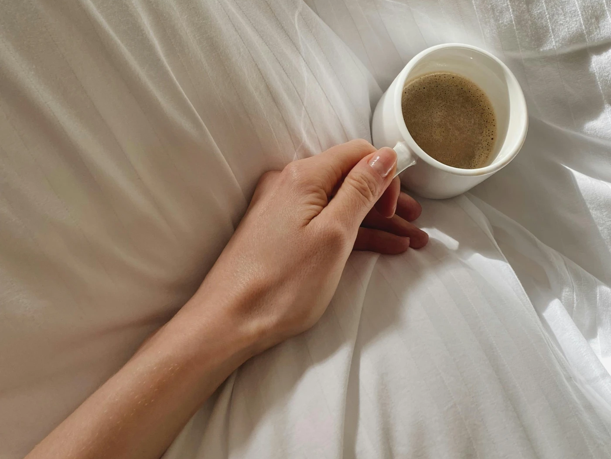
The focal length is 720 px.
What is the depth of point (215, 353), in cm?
33.0
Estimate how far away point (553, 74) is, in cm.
39.8
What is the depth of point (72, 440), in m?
0.306
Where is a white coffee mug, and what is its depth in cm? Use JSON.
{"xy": [421, 160], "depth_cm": 37.3}
